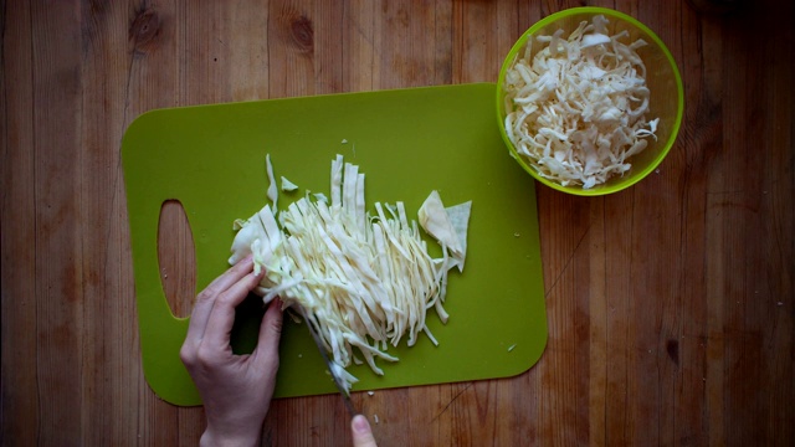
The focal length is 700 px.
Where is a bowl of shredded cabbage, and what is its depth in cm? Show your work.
Location: (589, 99)
Edges: (549, 15), (626, 186)
Size in pixels = √((626 - 549)² + (186 - 15)²) = 188 px
Real size ≈ 16.1 cm
Distance = focal length × real size / size in pixels = 700 × 16.1 / 188 = 59.9 cm
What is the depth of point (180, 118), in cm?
63.5
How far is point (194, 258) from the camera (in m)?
0.640
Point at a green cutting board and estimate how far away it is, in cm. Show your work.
Location: (394, 173)
Edges: (129, 191), (536, 247)
Size in pixels = √((536 - 129)² + (247 - 191)²) = 411 px
Real size ≈ 37.2 cm
Distance = focal length × real size / size in pixels = 700 × 37.2 / 411 = 63.4 cm
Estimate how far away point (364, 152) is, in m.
0.635
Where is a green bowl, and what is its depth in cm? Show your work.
Location: (656, 85)
Edges: (547, 18), (666, 154)
Size in pixels = √((666 - 547)² + (154 - 18)²) = 181 px
Real size ≈ 15.8 cm
Distance = focal length × real size / size in pixels = 700 × 15.8 / 181 = 61.1 cm
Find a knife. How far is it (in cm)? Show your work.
Location: (329, 365)
Edges: (302, 308), (354, 415)
Size in pixels = √((354 - 302)² + (415 - 308)²) = 119 px
Real size ≈ 10.5 cm
Distance = focal length × real size / size in pixels = 700 × 10.5 / 119 = 61.8 cm
